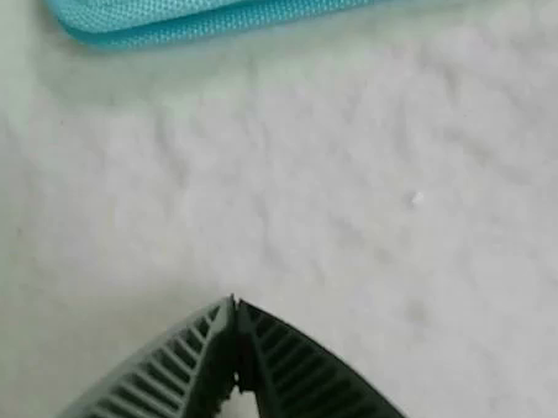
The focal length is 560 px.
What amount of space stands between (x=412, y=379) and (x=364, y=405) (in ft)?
0.205

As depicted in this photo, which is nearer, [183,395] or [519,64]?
[183,395]

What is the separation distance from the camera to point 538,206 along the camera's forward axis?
14.9 centimetres

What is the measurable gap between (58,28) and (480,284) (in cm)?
14.3

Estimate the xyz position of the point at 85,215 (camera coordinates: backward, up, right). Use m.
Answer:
(-0.164, -0.002, -0.057)

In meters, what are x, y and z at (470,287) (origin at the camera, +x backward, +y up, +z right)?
(-0.149, -0.020, 0.050)

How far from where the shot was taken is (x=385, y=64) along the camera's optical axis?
156mm

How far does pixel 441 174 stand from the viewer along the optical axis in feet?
0.500

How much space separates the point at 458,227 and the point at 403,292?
0.89 inches

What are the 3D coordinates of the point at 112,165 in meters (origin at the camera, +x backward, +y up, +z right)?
(-0.164, 0.013, -0.049)

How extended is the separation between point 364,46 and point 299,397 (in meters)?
0.101

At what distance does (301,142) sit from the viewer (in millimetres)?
157

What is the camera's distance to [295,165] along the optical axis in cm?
15.7

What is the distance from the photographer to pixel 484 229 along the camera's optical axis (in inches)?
5.90

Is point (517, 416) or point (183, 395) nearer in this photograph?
point (183, 395)

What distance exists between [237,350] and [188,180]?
2.28 inches

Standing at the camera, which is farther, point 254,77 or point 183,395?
point 254,77

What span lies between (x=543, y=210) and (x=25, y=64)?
0.154m

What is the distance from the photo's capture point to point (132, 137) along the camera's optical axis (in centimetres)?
16.3

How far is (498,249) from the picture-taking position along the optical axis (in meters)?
0.149

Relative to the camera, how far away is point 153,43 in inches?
6.50
